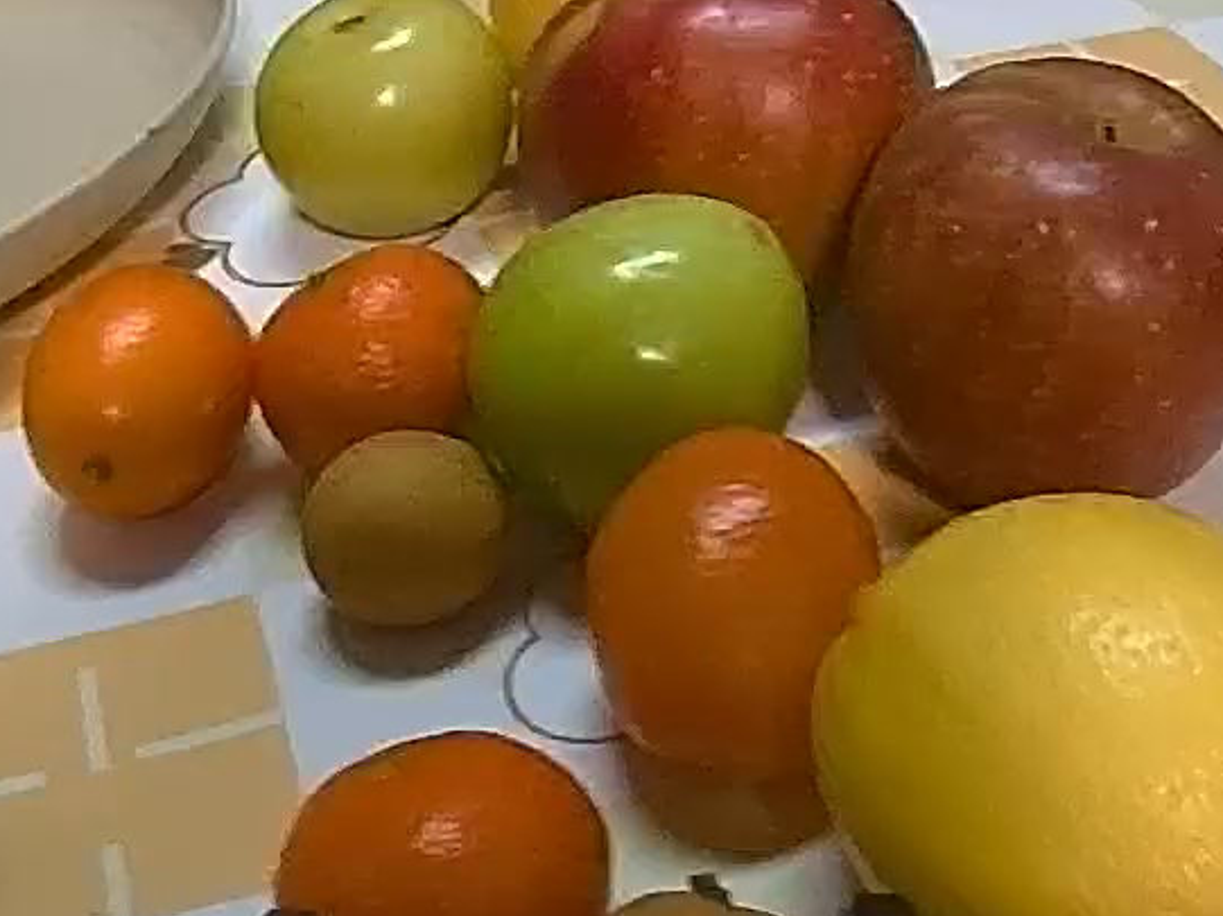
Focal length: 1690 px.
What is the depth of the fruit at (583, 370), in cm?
23.4
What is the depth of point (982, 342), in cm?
20.8
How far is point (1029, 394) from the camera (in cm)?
20.7
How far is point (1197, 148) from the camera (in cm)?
21.1
